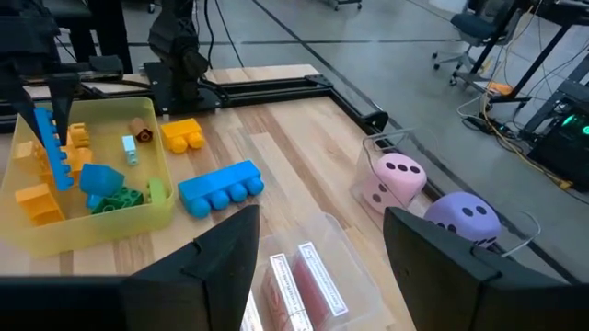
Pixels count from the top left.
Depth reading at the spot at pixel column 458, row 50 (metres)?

Estimated at 4.17 m.

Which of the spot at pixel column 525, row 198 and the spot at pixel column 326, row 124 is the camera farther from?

Looks like the spot at pixel column 525, row 198.

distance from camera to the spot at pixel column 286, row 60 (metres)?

Somewhere near 3.10 m.

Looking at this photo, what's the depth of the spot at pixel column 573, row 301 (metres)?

Somewhere near 0.04 m.

